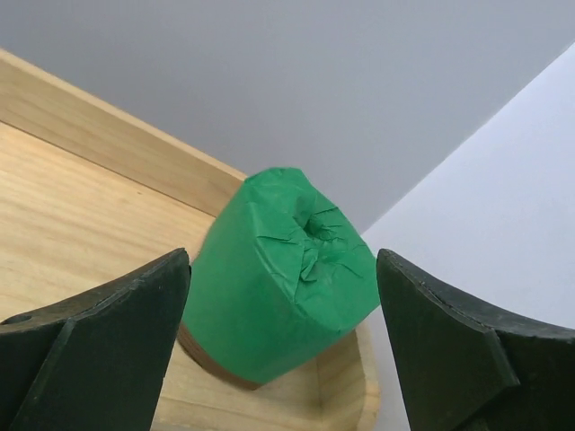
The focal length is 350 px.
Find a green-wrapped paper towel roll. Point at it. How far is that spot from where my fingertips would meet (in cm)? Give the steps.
Where the fingertips would meet: at (281, 257), depth ≈ 14.9 cm
Green-wrapped paper towel roll: at (284, 283), depth ≈ 18.1 cm
Ahead = object depth - fingertip depth = 18.1 - 14.9 = 3.2 cm
Right of the fingertips ≈ 0.0 cm
Down from the fingertips ≈ 1.7 cm
Total distance = sqrt(ahead^2 + right^2 + down^2) = sqrt(3.2^2 + 0.0^2 + 1.7^2) = 3.6 cm
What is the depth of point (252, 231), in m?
0.190
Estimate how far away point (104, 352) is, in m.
0.084
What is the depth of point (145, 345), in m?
0.106
